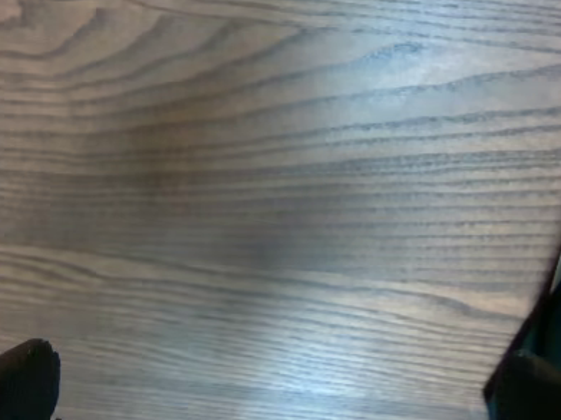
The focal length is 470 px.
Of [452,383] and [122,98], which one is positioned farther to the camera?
[452,383]

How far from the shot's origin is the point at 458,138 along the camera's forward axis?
0.223 m

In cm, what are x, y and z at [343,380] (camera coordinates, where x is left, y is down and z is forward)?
(-3.5, 9.5, 26.0)

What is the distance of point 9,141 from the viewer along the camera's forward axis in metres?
0.230

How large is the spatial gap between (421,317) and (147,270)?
14.7 cm

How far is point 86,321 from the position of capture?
255mm

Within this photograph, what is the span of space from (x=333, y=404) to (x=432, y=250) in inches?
4.13

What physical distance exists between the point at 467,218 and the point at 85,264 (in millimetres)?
199

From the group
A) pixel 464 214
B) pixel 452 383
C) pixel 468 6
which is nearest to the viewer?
pixel 468 6

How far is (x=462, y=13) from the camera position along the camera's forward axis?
0.209 m

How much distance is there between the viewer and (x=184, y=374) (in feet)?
0.861

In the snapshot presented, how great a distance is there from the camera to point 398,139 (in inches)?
8.83

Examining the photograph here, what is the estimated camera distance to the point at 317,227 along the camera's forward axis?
0.779 feet

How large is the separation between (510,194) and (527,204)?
0.011 metres

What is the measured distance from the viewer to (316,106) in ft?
0.727

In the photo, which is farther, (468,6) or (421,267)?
(421,267)

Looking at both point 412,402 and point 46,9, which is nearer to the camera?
point 46,9

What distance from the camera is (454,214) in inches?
9.19

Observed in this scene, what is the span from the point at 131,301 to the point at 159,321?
0.062ft

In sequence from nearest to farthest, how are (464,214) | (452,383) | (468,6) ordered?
(468,6), (464,214), (452,383)

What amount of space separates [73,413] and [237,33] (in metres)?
0.231

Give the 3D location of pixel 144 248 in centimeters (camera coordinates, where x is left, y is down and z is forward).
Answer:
(7.1, 2.0, 24.3)

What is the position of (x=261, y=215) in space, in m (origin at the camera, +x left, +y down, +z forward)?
(0.009, 0.003, 0.237)
